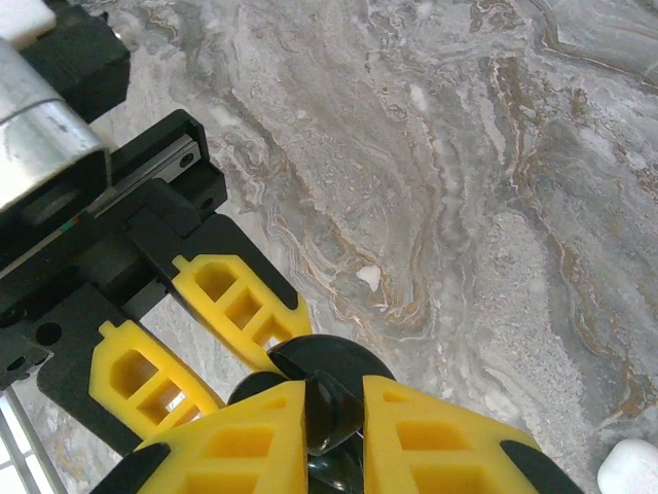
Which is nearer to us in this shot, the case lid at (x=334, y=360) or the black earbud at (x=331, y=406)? The black earbud.
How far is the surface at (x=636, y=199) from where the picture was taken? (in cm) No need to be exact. ~31 cm.
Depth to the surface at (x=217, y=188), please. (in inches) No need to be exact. ~6 in.
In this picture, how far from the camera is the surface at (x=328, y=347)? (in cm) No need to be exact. ~11 cm.
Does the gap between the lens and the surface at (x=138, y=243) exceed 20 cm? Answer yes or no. No.
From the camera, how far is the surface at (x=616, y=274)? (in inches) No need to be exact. ~12 in.
